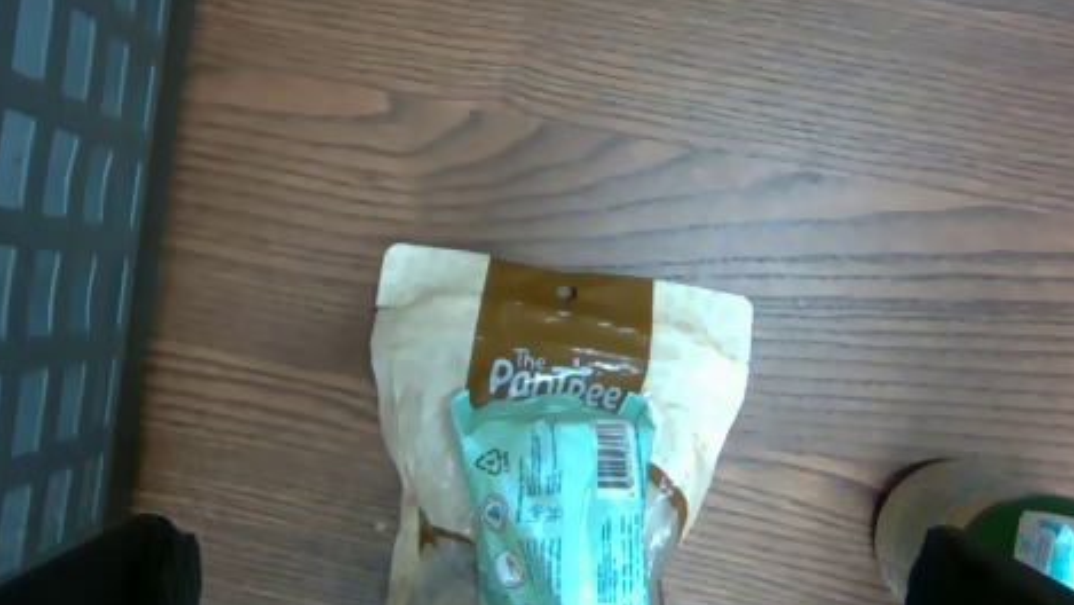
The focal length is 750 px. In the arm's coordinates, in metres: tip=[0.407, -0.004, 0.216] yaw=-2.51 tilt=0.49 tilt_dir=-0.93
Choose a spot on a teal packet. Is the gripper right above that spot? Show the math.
Teal packet: pixel (555, 454)
Spot straight below the gripper: (544, 406)
Error right in the picture ≈ 0.004 m
Error up in the picture ≈ -0.017 m
Picture right, in the arm's axes = (cos(yaw), sin(yaw)) = (cos(-2.51), sin(-2.51)) = (-0.807, -0.590)
Picture up, in the arm's axes = (-sin(yaw), cos(yaw)) = (0.590, -0.807)
Move = error right · picture right + error up · picture up = 0.004 · (-0.807, -0.590) + (-0.017) · (0.590, -0.807) = (-0.013, 0.011) m
Target = tip + move = (0.407, -0.004) + (-0.013, 0.011) = (0.394, 0.007) m
Distance to move = √((-0.013)² + 0.011²) = 0.017 m
Lined up (within 0.02 m)? 0.017 < 0.02, so yes
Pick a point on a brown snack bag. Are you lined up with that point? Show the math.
Brown snack bag: pixel (500, 328)
Spot straight below the gripper: (544, 406)
Error right in the picture ≈ -0.018 m
Error up in the picture ≈ 0.028 m
Picture right, in the arm's axes = (cos(yaw), sin(yaw)) = (cos(-2.51), sin(-2.51)) = (-0.807, -0.590)
Picture up, in the arm's axes = (-sin(yaw), cos(yaw)) = (0.590, -0.807)
Move = error right · picture right + error up · picture up = -0.018 · (-0.807, -0.590) + 0.028 · (0.590, -0.807) = (0.031, -0.012) m
Target = tip + move = (0.407, -0.004) + (0.031, -0.012) = (0.438, -0.016) m
Distance to move = √(0.031² + (-0.012)²) = 0.033 m
Lined up (within 0.02 m)? 0.033 ≥ 0.02, so no
